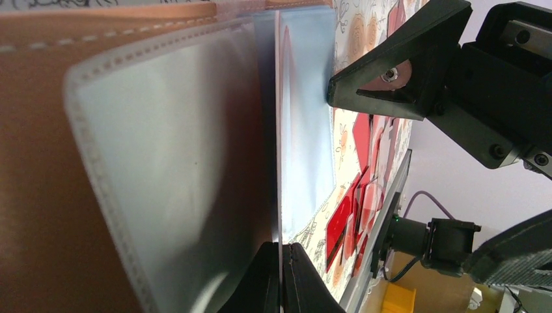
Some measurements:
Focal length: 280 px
3D dist the spot at (471,164) to the spot at (525,130) - 674 mm
the spot at (486,254) distance to camera - 71 mm
the spot at (508,132) depth value - 136 mm
the spot at (43,99) distance from viewpoint - 46 mm
estimated 3D distance, the spot at (474,113) to the spot at (312,90) - 93 mm
